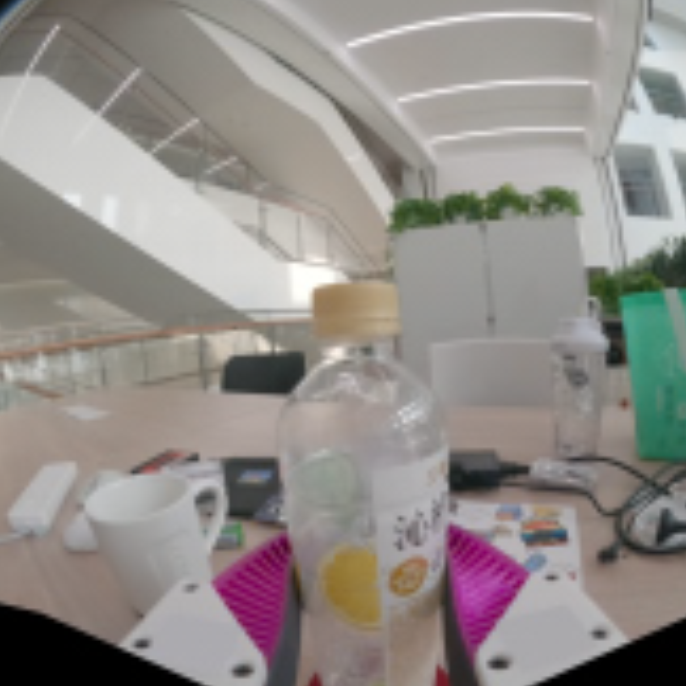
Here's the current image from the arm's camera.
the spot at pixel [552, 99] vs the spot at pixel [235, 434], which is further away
The spot at pixel [552, 99].

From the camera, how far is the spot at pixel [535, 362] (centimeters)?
85.9cm.

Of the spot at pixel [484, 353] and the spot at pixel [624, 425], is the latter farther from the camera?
Nope.

